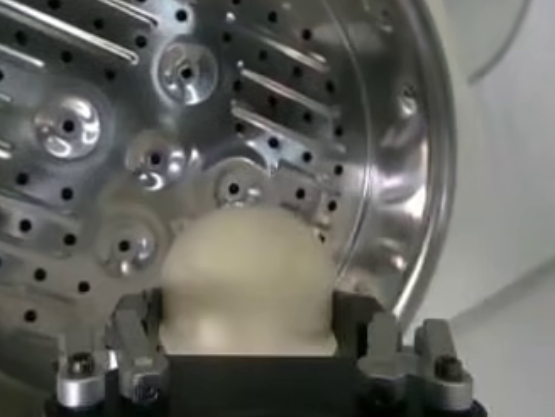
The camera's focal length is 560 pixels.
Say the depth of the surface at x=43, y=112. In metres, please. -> Close to 0.28 m.
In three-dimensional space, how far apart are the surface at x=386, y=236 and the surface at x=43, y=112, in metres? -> I'd say 0.21 m.
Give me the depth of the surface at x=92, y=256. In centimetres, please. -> Around 30 cm.
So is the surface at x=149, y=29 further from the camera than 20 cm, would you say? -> yep
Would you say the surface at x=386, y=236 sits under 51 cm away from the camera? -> yep
